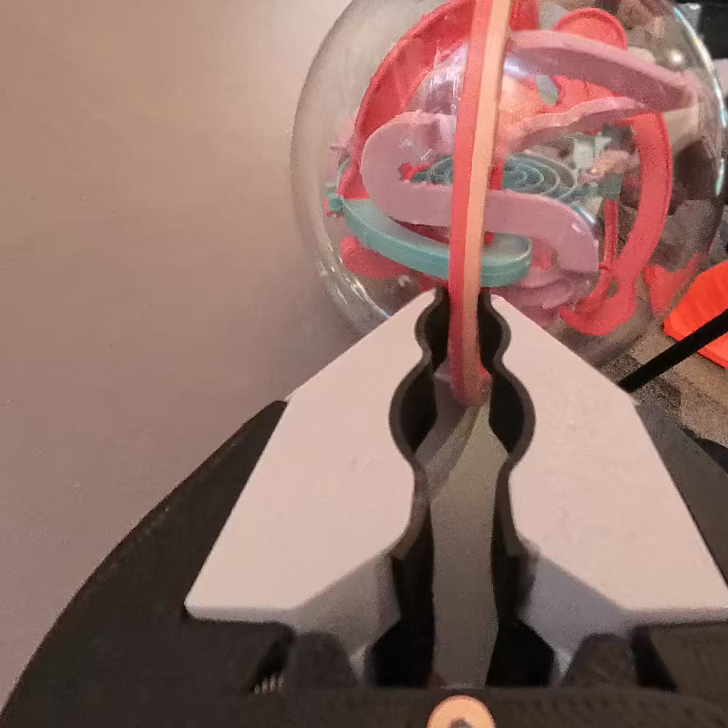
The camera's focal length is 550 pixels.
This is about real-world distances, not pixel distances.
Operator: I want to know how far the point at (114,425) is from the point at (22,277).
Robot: 6.1 cm.
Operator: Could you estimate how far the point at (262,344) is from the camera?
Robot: 22.7 cm.
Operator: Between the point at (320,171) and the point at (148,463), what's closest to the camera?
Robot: The point at (320,171).
